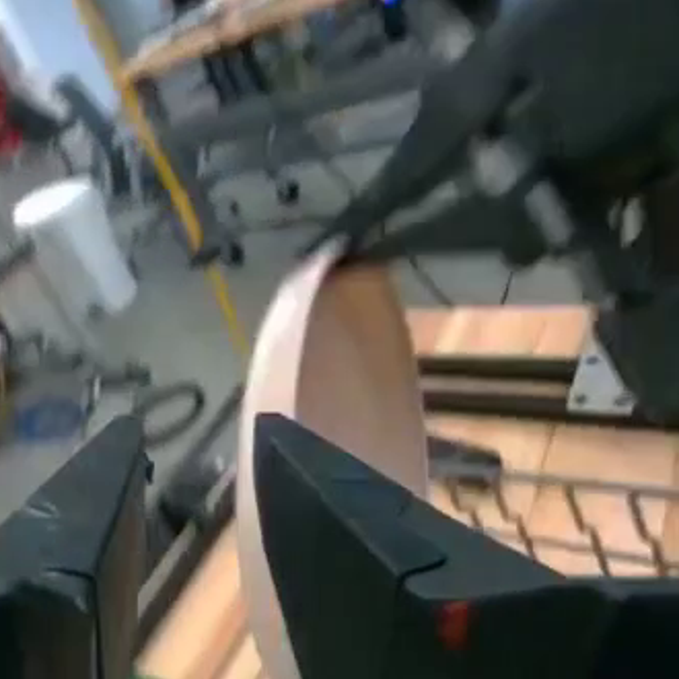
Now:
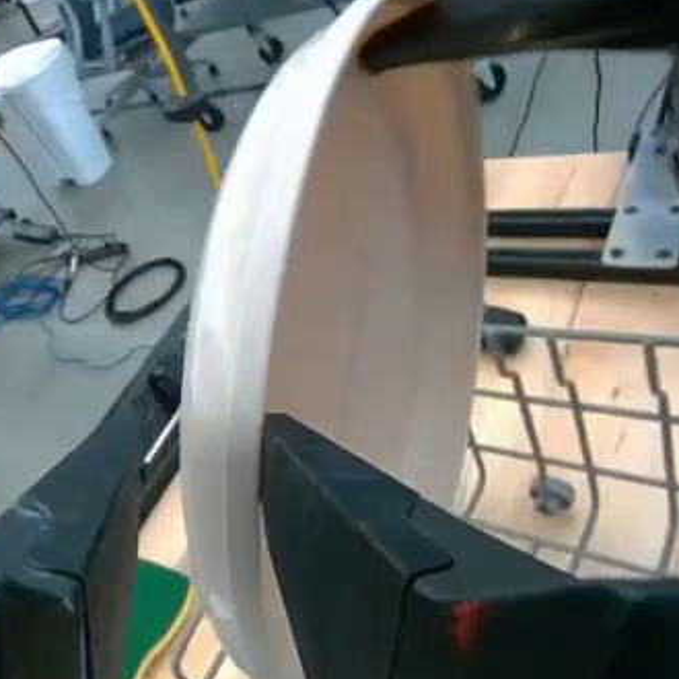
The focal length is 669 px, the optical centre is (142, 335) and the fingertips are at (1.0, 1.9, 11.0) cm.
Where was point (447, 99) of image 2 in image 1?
[386, 311]
